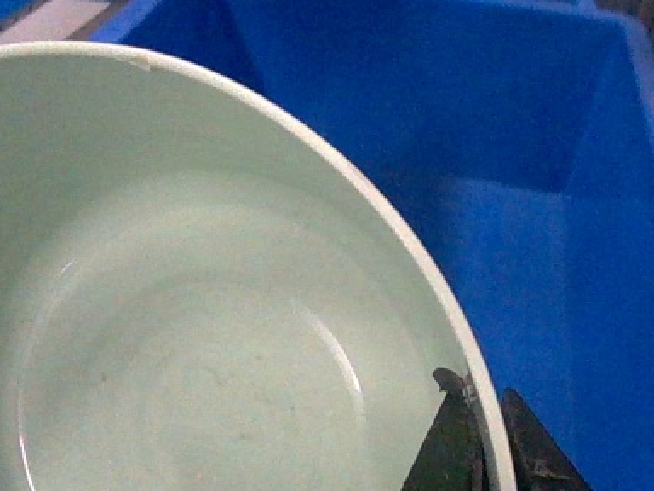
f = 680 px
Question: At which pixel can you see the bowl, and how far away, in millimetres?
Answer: (137, 375), 131 millimetres

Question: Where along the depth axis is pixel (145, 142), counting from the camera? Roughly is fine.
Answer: Looks like 109 millimetres.

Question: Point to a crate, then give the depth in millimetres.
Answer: (578, 188), 538 millimetres

